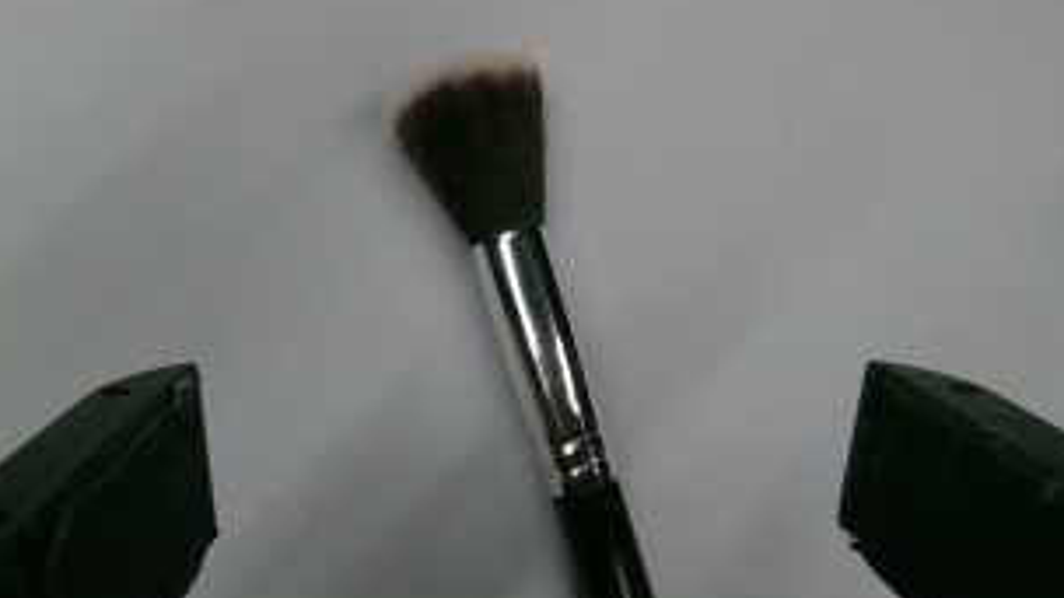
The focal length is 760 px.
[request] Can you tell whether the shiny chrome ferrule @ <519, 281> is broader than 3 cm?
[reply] No
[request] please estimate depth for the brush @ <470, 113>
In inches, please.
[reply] 5.0 in
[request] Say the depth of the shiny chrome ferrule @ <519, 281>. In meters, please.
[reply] 0.131 m
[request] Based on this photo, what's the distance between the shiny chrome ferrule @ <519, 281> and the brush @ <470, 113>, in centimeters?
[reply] 2.9 cm
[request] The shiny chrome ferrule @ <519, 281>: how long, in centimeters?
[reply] 4.6 cm
